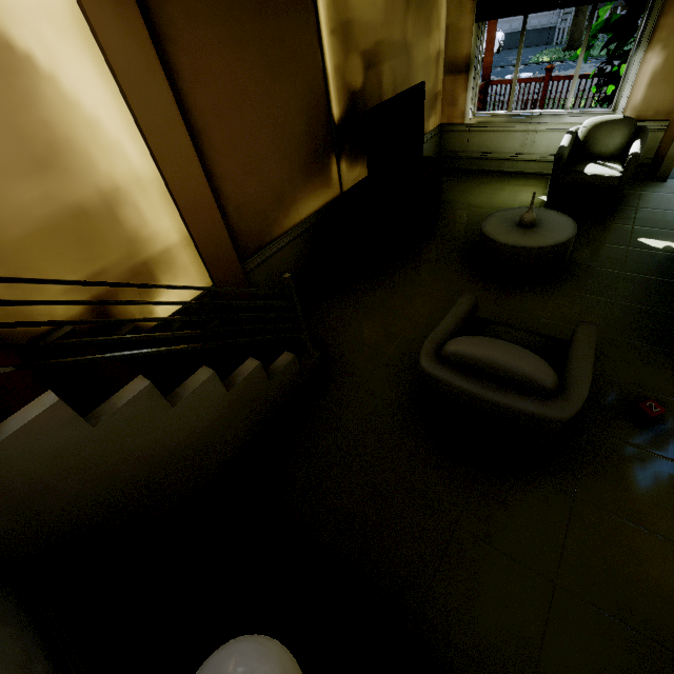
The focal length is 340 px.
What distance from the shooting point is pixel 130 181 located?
218 cm

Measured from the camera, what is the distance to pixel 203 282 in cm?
286

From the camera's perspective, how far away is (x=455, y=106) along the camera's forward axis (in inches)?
209

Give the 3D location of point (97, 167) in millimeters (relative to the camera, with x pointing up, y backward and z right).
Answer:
(1013, -2020, -1436)

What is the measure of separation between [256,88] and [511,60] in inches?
797

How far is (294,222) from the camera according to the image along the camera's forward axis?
3514mm

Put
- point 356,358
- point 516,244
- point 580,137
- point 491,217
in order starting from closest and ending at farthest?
point 356,358 < point 516,244 < point 491,217 < point 580,137

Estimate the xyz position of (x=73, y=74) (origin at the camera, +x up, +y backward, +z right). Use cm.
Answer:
(141, -181, -142)

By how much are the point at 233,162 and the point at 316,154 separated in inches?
42.3

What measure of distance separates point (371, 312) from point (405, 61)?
11.0 ft

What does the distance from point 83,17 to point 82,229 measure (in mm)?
1085

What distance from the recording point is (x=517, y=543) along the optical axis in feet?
6.02

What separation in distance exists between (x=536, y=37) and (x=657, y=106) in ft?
68.2

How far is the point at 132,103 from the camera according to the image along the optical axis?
2021 mm

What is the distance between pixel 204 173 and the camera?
2.57 metres

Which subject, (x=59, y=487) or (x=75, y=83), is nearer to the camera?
(x=59, y=487)

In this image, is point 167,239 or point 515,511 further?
point 167,239

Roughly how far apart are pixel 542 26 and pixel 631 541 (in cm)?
2681

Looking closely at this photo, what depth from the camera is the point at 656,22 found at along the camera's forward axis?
372 cm

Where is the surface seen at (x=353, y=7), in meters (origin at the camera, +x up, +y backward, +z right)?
(3.19, -3.27, 0.16)

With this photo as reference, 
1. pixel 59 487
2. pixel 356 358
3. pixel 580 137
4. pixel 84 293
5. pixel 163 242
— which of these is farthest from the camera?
pixel 580 137

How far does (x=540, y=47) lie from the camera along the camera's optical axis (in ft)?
57.6

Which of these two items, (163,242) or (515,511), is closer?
(515,511)
